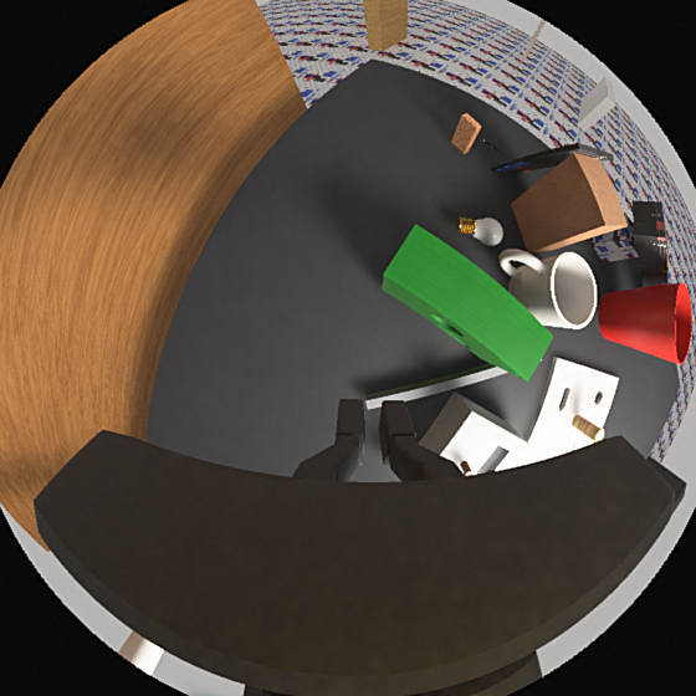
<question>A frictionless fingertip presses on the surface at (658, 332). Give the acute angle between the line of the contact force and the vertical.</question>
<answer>86 degrees</answer>
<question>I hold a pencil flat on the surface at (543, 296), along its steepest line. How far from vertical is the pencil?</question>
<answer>0 degrees</answer>
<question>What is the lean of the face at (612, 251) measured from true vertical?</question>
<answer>0 degrees</answer>
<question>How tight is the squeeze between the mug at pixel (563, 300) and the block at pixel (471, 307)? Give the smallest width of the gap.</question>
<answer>1 inch</answer>
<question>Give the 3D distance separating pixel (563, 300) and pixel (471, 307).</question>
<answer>6 inches</answer>
